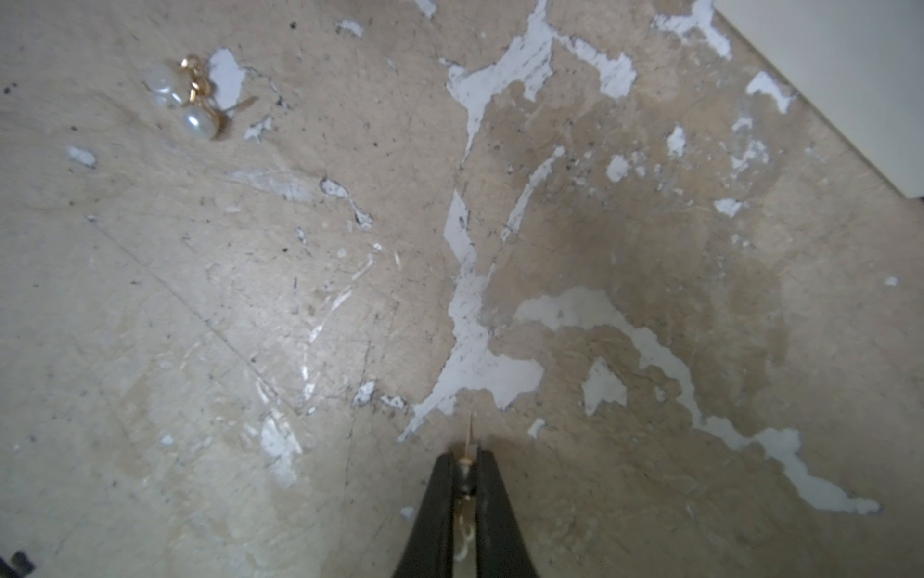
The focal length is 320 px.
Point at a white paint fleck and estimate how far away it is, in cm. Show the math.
Position in the image: (762, 85)
Edges: (751, 79), (790, 102)
Size in pixels = √((790 - 751)² + (102 - 79)²) = 45 px
Actual size ≈ 1.5 cm
Distance = focal length · actual size / size in pixels = 320 · 1.5 / 45 = 10.7 cm
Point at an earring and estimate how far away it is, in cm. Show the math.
Position in the image: (178, 83)
Edges: (169, 61), (199, 137)
Size in pixels = √((199 - 169)² + (137 - 61)²) = 82 px
Actual size ≈ 2.1 cm
Distance = focal length · actual size / size in pixels = 320 · 2.1 / 82 = 8.2 cm
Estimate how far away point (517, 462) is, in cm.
10.0
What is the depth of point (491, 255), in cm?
9.9
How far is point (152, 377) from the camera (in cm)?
9.1
